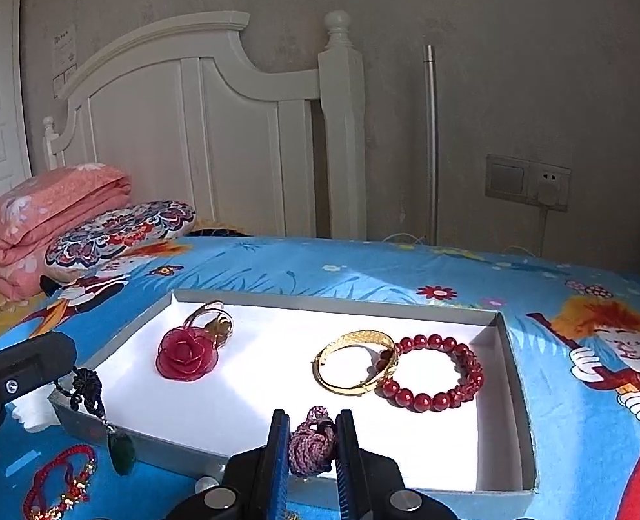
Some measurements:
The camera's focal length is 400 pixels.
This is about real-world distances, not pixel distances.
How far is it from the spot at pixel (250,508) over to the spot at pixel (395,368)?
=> 7.8 inches.
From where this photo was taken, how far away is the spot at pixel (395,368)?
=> 9.9 inches.
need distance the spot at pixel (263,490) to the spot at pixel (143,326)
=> 11.0 inches.
